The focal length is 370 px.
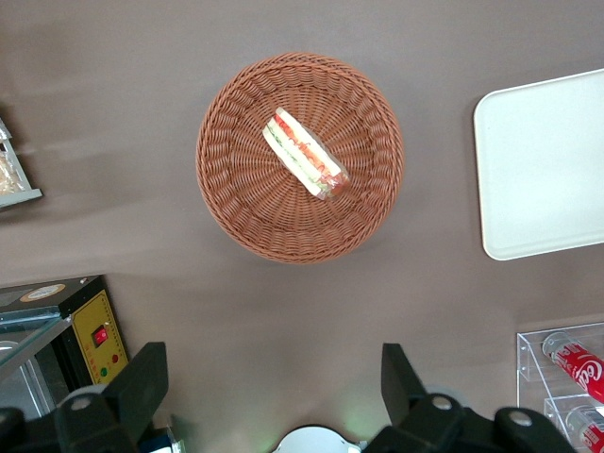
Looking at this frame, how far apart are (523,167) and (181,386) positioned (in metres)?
0.703

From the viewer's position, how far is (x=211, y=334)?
0.656 m

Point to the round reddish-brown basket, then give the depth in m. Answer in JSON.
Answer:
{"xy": [236, 189], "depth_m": 0.570}

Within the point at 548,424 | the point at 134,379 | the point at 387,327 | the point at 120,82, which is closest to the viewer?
the point at 548,424

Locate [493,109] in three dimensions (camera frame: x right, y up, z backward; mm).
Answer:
(281, 182, -542)

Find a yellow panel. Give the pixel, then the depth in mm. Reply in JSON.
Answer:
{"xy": [95, 335], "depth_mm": 577}

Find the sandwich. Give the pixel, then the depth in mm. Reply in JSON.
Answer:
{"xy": [305, 153], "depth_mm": 469}

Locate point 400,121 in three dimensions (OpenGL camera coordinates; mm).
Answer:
(145, 166, -550)

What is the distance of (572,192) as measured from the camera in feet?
1.880

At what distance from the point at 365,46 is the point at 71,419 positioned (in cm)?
55.2

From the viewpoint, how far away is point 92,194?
591 millimetres

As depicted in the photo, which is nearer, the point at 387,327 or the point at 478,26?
the point at 478,26

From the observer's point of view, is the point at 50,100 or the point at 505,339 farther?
the point at 505,339

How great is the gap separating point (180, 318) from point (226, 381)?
15.0 cm

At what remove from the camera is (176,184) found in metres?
0.583

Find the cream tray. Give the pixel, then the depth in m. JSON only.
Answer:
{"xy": [547, 159], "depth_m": 0.560}

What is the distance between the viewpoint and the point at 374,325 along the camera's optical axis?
64.4 centimetres

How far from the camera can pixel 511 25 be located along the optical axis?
20.19 inches

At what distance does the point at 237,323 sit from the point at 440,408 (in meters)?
0.581

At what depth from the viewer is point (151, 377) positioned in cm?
13.3

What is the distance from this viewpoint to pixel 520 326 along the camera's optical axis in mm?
640
